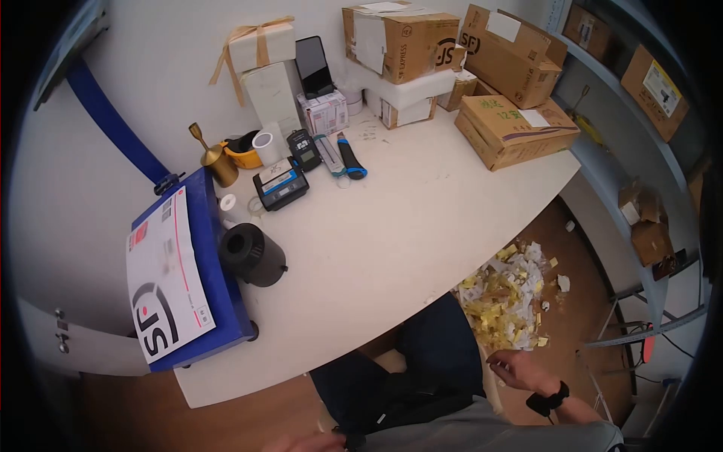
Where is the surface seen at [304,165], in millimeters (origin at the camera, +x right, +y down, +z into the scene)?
(-138, -138, 513)

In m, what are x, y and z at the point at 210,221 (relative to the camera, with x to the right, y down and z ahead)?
(-0.304, -0.008, 0.388)

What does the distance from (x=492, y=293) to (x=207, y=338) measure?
1.10m

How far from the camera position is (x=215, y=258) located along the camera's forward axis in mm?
348

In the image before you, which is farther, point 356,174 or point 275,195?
point 356,174

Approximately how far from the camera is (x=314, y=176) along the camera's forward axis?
53.1cm

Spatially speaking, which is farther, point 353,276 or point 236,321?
point 353,276

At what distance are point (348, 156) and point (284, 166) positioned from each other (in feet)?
0.51

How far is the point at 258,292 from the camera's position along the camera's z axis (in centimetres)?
42.2

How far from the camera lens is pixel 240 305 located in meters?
0.34

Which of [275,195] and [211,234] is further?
[275,195]

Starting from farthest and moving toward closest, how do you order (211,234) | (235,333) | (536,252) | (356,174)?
1. (536,252)
2. (356,174)
3. (211,234)
4. (235,333)

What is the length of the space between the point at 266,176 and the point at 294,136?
10.9 cm

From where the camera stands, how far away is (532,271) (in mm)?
962

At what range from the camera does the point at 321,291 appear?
430 millimetres

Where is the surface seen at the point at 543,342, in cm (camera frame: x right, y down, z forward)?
(100.9, 66.1, 88.2)

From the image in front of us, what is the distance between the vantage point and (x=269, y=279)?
427 millimetres

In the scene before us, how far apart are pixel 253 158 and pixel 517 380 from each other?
763mm

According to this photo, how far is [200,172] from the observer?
1.415 ft

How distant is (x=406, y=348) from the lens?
58.6 centimetres

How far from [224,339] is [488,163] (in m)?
0.69

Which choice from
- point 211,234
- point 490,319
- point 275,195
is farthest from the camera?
point 490,319

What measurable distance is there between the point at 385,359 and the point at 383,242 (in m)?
0.39
